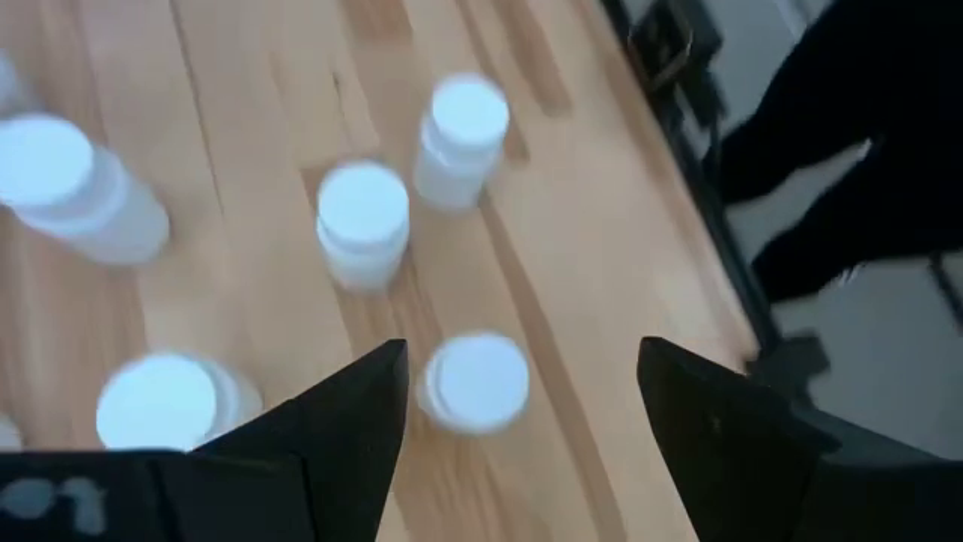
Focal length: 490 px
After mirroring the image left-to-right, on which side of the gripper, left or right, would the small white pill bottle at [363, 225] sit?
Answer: right
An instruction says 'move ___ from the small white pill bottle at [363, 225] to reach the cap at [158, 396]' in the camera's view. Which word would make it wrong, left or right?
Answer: right
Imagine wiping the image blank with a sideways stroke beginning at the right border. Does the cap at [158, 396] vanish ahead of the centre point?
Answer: no
